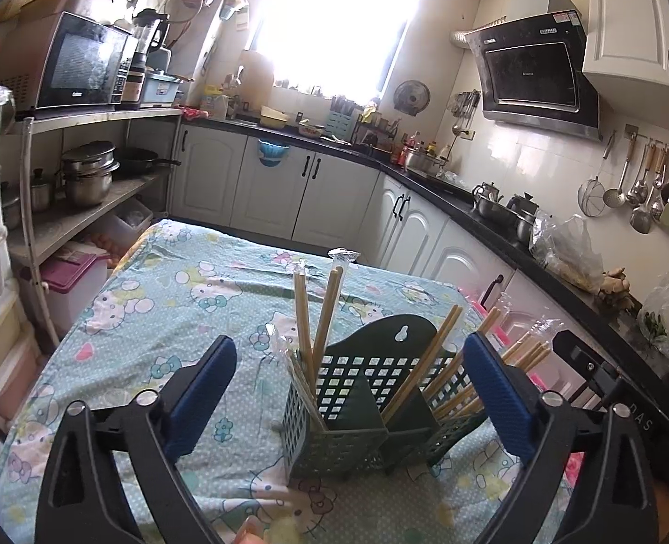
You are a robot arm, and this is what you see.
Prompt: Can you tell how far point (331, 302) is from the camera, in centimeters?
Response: Approximately 20.2 cm.

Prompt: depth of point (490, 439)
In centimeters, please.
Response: Approximately 29.6 cm.

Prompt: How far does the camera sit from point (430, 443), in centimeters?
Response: Approximately 23.3 cm.

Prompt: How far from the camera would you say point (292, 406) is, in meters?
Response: Approximately 0.221 m.

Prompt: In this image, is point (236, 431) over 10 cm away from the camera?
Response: Yes.

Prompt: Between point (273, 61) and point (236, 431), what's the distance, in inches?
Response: Approximately 89.3 in.

